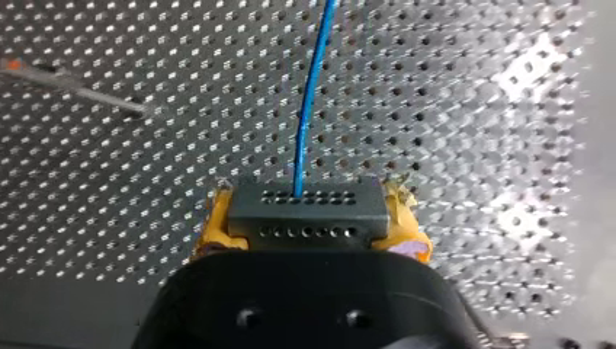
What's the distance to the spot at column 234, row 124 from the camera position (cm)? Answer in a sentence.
The spot at column 234, row 124 is at a depth of 37.4 cm.
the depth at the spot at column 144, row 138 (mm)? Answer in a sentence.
The camera is separated from the spot at column 144, row 138 by 384 mm.
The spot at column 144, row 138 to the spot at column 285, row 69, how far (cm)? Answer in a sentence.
The direct distance between the spot at column 144, row 138 and the spot at column 285, row 69 works out to 13.9 cm.
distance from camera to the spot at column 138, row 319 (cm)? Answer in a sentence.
The spot at column 138, row 319 is at a depth of 38.9 cm.
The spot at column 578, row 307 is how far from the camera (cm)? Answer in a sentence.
In camera coordinates, the spot at column 578, row 307 has a depth of 34.1 cm.
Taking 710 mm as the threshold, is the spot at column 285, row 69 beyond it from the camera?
No.
